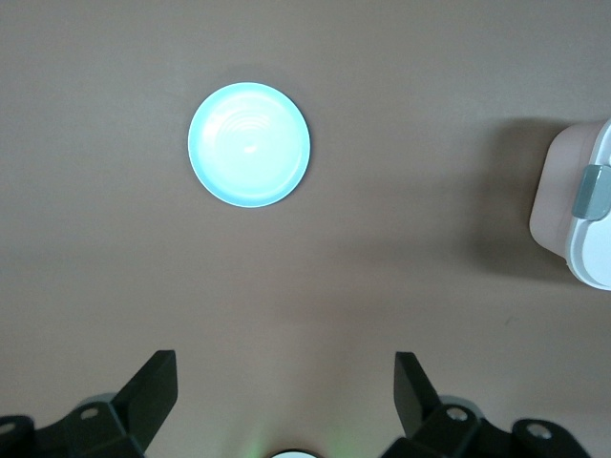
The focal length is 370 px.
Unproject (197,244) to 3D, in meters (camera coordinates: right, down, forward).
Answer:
(-0.186, 0.019, 0.618)

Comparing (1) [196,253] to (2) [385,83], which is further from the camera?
(1) [196,253]

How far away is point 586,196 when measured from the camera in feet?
1.44

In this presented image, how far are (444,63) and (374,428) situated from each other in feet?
2.11

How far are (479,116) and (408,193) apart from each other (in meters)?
0.16

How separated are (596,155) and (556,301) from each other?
0.30m

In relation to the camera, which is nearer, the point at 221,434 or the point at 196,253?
the point at 196,253

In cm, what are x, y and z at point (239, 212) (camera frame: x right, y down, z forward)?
(-11.3, -3.4, 60.5)

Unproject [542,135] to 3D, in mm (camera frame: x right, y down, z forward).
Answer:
(365, -152, 572)

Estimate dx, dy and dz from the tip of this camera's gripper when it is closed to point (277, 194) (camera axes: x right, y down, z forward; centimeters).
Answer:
(-3.9, -12.4, 42.2)

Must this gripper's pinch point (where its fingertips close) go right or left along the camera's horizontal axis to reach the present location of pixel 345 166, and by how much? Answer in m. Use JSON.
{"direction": "right", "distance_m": 0.068}

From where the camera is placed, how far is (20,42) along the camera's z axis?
0.55 m

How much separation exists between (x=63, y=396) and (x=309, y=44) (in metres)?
0.76

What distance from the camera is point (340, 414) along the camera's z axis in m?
0.68

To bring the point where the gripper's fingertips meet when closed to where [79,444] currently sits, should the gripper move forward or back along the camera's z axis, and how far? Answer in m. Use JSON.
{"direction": "back", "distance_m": 0.072}

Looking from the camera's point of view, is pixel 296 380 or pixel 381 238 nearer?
pixel 381 238

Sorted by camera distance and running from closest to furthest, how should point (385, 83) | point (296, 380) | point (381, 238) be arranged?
1. point (385, 83)
2. point (381, 238)
3. point (296, 380)

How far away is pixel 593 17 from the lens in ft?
1.75

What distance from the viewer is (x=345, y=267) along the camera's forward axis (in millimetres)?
623

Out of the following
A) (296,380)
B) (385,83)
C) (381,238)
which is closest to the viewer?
(385,83)

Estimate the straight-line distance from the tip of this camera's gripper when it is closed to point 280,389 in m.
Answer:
0.56

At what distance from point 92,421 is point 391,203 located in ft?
1.78

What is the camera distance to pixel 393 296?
63.2cm

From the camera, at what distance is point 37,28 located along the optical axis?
0.55 meters

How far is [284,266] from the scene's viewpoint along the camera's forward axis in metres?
0.62

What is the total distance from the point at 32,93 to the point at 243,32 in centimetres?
34.2

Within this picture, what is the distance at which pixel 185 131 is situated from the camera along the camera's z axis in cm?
57.8
